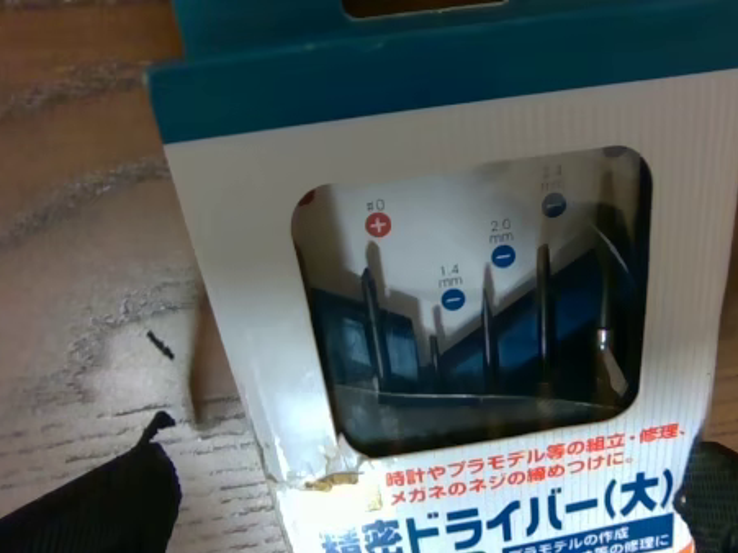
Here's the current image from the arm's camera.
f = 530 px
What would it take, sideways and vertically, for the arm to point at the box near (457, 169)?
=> 0.4 centimetres right, then 5.7 centimetres up
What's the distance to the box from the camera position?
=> about 6.9 centimetres
